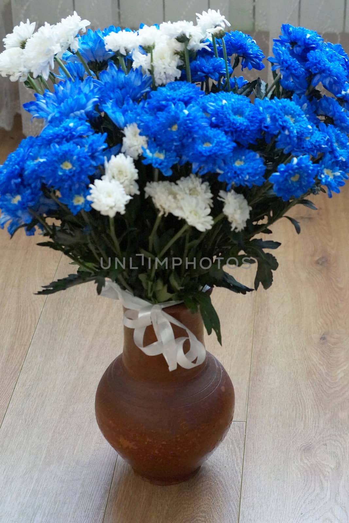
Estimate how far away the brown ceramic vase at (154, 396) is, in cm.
156.5
